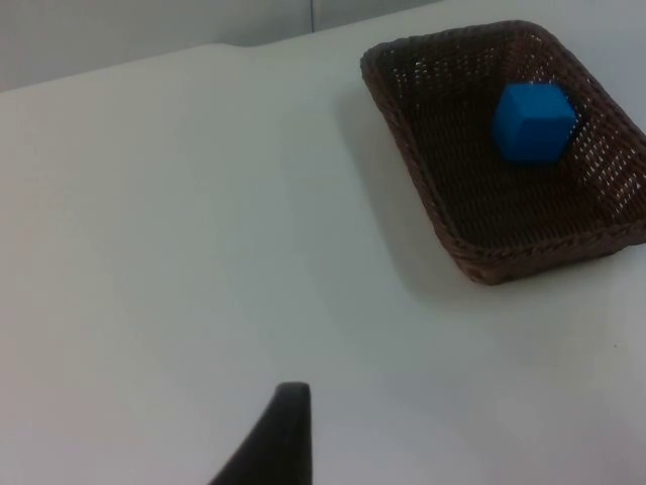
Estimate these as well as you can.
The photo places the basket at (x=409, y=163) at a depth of fifty centimetres.
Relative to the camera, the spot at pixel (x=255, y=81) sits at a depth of sixty-nine centimetres.
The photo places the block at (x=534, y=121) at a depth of fifty-three centimetres.
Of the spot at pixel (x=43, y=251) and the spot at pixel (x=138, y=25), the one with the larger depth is the spot at pixel (x=138, y=25).
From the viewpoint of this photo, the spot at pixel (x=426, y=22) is seventy-seven centimetres away.
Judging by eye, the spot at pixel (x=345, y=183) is fifty-eight centimetres from the camera.
